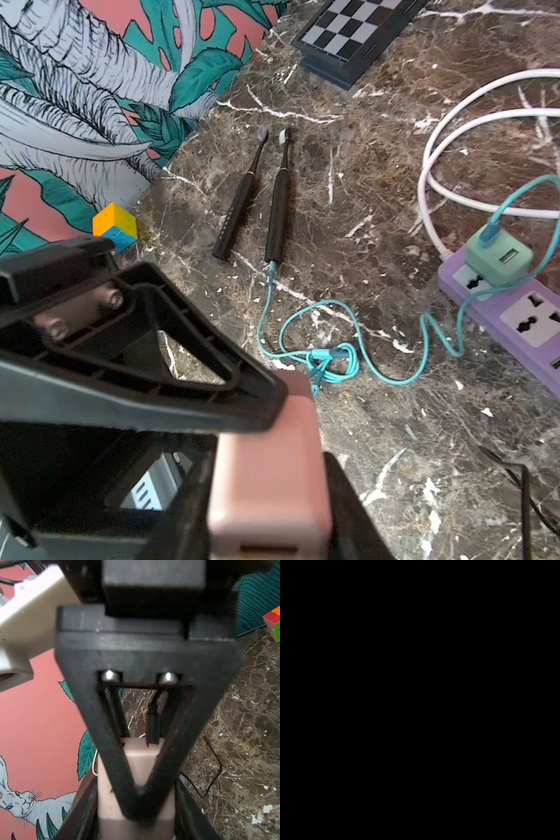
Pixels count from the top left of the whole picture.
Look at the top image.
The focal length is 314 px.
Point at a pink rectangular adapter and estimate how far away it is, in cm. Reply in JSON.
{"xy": [268, 465], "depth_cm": 7.2}
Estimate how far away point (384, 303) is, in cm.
34.9
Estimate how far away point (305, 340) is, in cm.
38.0
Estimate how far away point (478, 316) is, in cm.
28.5
